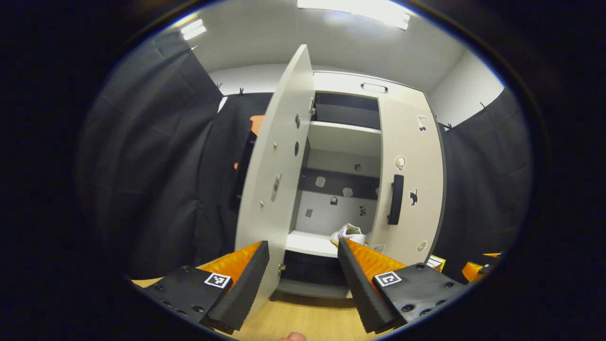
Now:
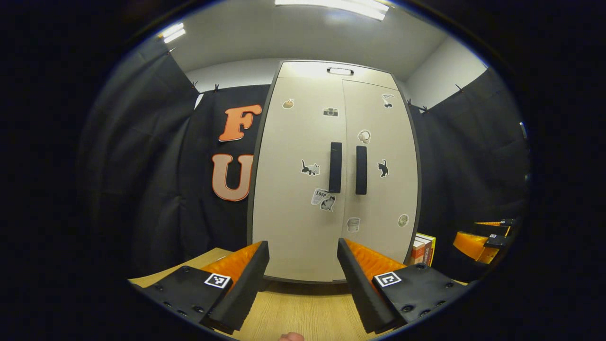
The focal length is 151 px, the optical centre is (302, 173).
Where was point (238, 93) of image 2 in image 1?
[264, 99]
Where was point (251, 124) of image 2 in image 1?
hidden
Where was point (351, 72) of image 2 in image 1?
[385, 89]
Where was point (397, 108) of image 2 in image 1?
[430, 131]
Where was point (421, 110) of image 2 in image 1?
[446, 127]
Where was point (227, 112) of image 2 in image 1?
[252, 118]
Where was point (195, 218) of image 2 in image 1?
[211, 223]
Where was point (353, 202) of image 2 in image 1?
[383, 231]
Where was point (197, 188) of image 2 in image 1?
[216, 194]
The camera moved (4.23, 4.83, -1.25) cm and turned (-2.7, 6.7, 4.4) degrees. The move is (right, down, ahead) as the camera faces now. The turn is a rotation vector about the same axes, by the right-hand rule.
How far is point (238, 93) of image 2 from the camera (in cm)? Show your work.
Match in image 1: (264, 99)
Lens distortion: too large to triangulate
Depth by eye ≈ 102.3 cm
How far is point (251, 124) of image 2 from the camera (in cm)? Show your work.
Match in image 1: hidden, so can't triangulate
Depth by eye ≈ 94.4 cm
